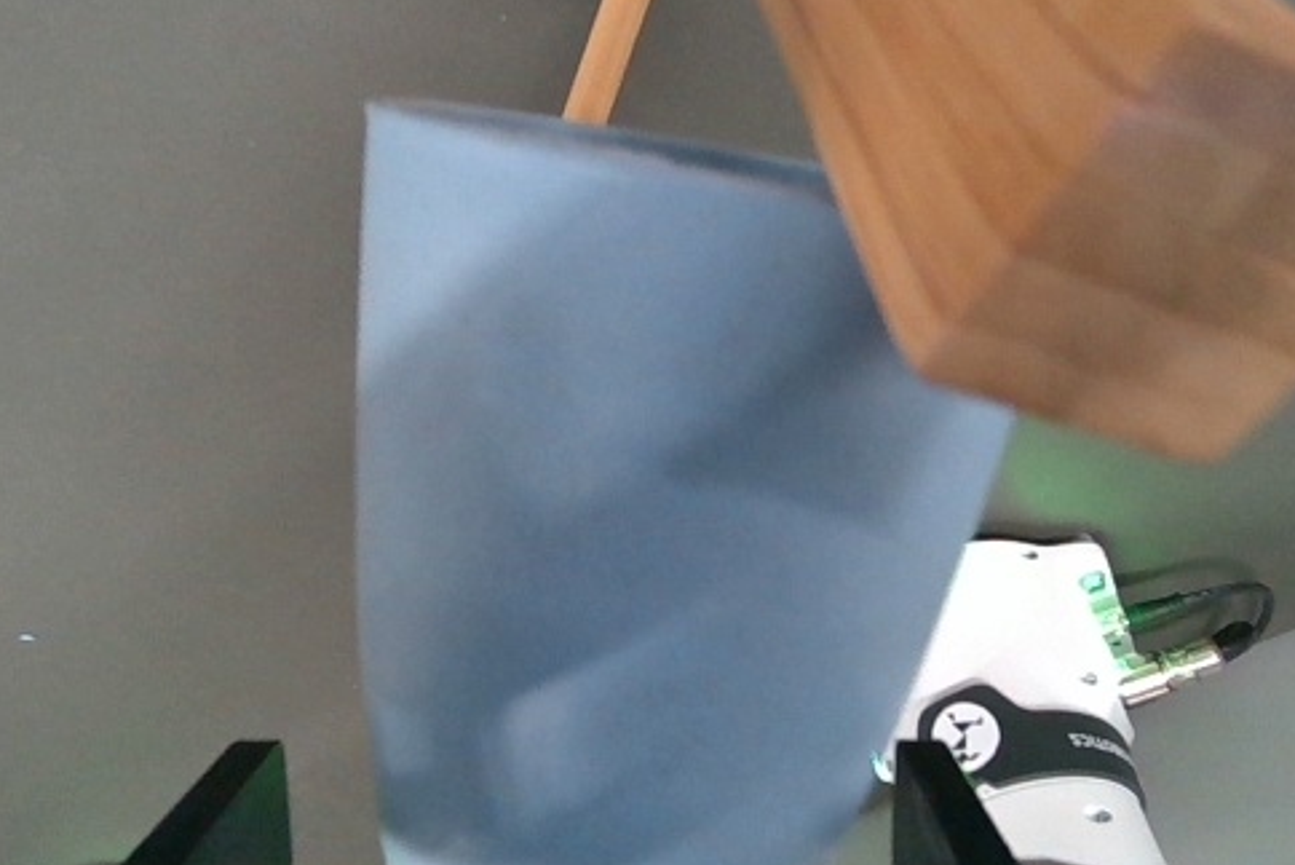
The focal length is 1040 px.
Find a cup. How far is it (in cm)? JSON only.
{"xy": [632, 649], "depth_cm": 10.5}
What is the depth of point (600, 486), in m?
0.097
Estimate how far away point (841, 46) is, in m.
0.087
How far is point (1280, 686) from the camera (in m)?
0.693
